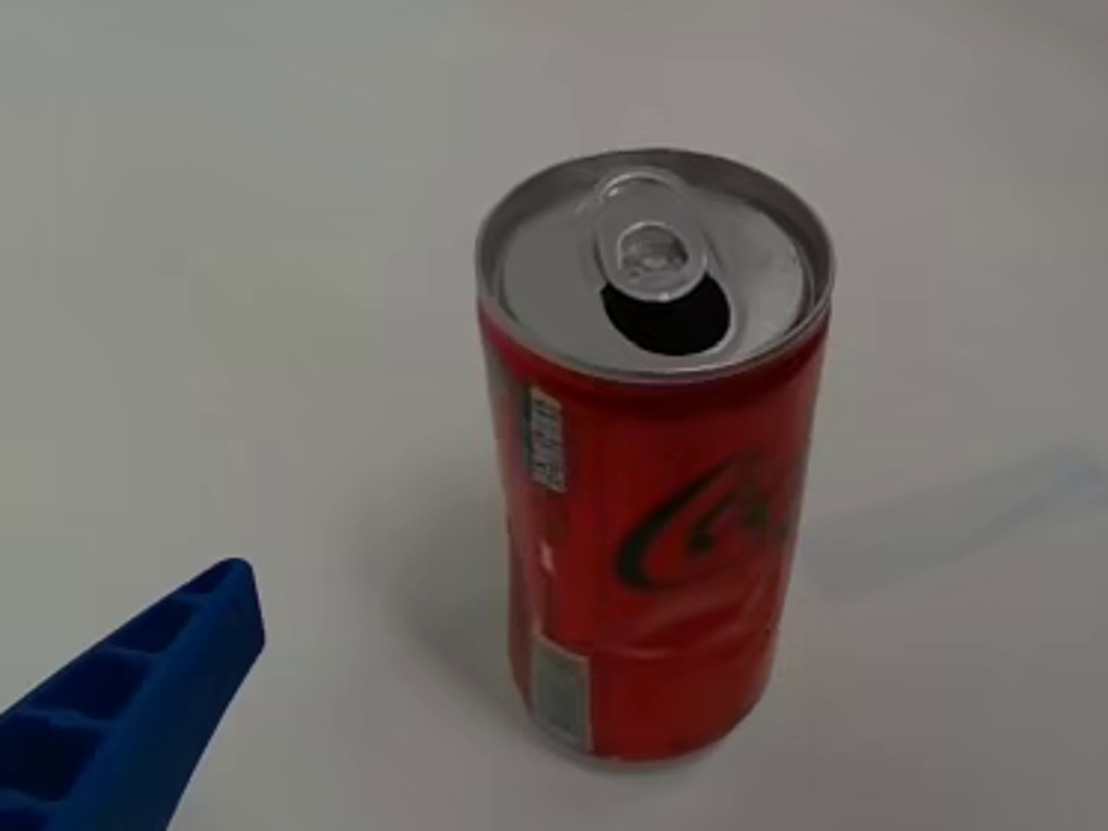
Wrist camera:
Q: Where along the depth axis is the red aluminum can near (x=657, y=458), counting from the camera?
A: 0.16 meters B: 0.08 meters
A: A
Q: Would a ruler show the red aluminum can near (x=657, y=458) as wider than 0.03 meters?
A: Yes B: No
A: A
